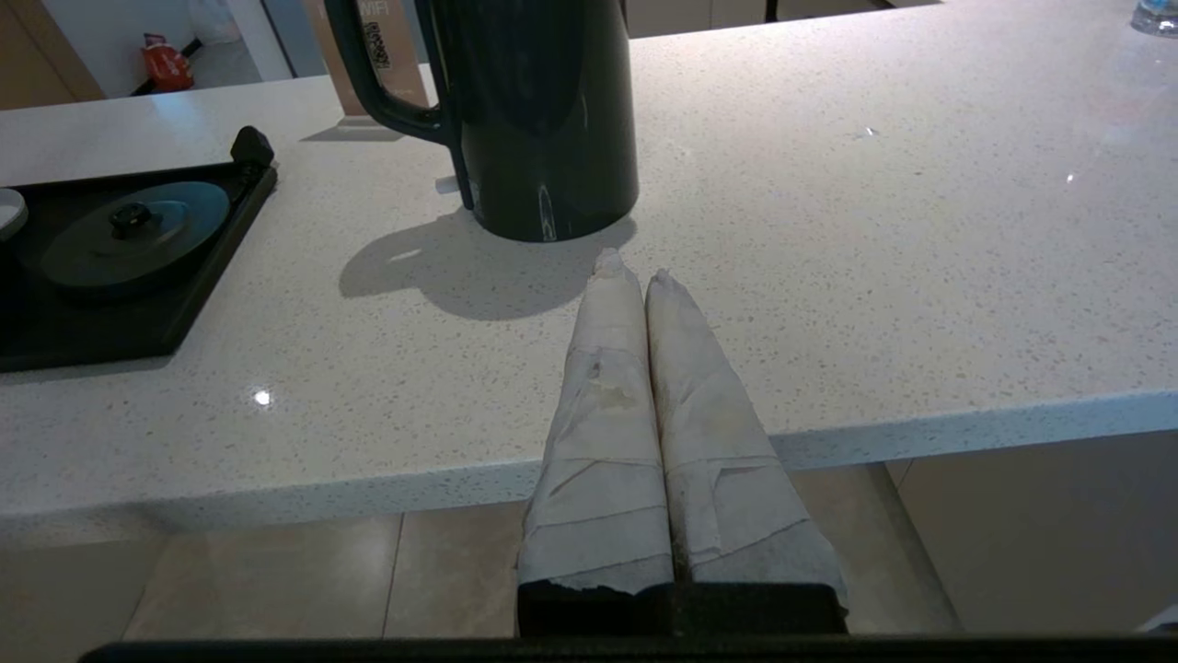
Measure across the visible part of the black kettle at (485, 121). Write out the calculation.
Physical span ≈ 18.1 cm
Endpoints: (376, 121), (634, 121)
Span in pixels = 634 − 376 = 258 px
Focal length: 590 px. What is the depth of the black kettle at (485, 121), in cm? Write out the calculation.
Depth = focal length × physical span ÷ span in pixels = 590 × 18.1 ÷ 258 = 41.4 cm
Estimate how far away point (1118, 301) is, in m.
0.357
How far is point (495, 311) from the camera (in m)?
0.396
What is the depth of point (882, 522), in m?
1.123
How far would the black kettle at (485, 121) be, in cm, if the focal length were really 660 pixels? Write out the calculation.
Depth = focal length × physical span ÷ span in pixels = 660 × 18.1 ÷ 258 = 46.3 cm
